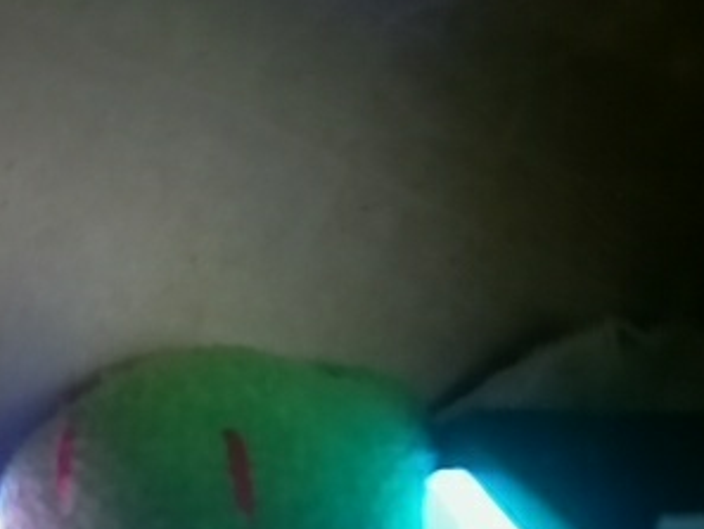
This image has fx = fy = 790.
Prompt: Give me the depth of the spot at pixel (451, 302). Answer in a sentence.
Response: From the lens, the spot at pixel (451, 302) is about 8.6 cm away.

Prompt: Tell me the distance between the spot at pixel (437, 255) and the spot at pixel (494, 250). Answer in a sentence.
Response: A string stretched from the spot at pixel (437, 255) to the spot at pixel (494, 250) would measure 0.6 cm.

Prompt: Give me the range from the camera to the spot at pixel (437, 255). Answer in a sentence.
Response: In camera coordinates, the spot at pixel (437, 255) has a depth of 8.6 cm.

Prompt: Work out how far the spot at pixel (494, 250) is from the camera's viewpoint. Answer in a sentence.
Response: The z-distance from the camera to the spot at pixel (494, 250) is 8.7 cm.

Prompt: how far away is the spot at pixel (264, 240) from the camera in this shot
Answer in a sentence.
Response: The spot at pixel (264, 240) appears at a camera distance of 8.1 cm.

